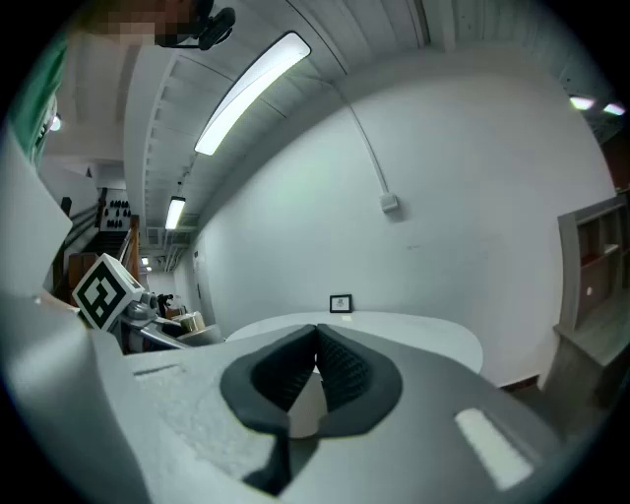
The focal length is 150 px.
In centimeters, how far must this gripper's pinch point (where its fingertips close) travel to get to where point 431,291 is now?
81.9

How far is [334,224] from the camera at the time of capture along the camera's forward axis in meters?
0.95

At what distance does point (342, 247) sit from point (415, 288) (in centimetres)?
48.7

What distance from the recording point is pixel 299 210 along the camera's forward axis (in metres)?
1.10

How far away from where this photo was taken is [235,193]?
1.67 m

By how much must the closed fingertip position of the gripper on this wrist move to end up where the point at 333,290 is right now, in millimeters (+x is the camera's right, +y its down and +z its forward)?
(119, 210, 857)

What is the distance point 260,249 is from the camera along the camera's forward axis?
1.38 m

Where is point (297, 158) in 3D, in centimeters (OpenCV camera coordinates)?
(-15.3, -76.5, 111.1)

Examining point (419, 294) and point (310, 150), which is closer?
point (419, 294)

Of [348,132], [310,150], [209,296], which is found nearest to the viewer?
[348,132]

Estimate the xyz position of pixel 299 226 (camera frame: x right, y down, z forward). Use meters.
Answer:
(-0.125, -0.184, 1.108)

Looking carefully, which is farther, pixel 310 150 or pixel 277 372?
pixel 310 150

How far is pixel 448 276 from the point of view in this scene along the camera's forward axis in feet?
1.95

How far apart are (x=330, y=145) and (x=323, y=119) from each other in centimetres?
29.8

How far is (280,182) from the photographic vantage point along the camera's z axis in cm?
122.4

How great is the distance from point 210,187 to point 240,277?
156.4 centimetres

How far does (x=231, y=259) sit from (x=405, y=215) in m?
1.87

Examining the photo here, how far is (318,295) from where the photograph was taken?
1.03 metres

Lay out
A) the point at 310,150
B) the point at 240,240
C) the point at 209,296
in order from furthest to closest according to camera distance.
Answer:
the point at 209,296 → the point at 240,240 → the point at 310,150

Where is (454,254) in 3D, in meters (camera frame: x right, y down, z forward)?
(0.683, 0.016, 0.580)

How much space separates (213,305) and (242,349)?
296.3cm

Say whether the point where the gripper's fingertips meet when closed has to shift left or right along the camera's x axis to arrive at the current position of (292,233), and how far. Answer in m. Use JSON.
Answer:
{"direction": "left", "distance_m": 0.176}

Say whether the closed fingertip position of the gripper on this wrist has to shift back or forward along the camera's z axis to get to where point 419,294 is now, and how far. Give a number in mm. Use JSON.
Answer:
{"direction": "forward", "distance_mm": 568}

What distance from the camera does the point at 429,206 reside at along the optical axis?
641mm

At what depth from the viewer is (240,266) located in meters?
1.60

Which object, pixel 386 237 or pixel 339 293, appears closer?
pixel 386 237

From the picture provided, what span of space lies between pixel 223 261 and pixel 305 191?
5.104 feet
